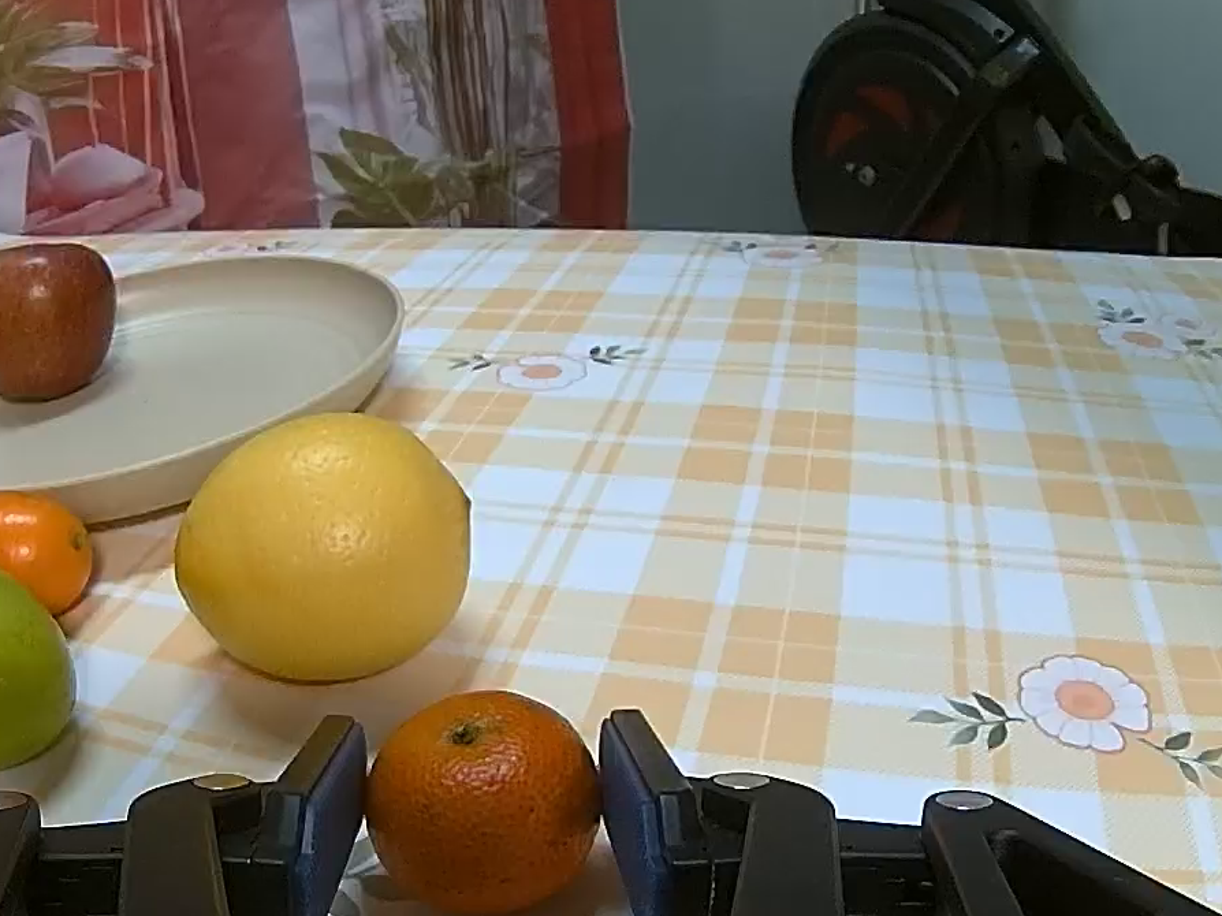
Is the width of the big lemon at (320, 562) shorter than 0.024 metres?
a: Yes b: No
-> b
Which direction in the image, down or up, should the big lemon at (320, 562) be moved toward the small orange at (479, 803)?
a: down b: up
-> a
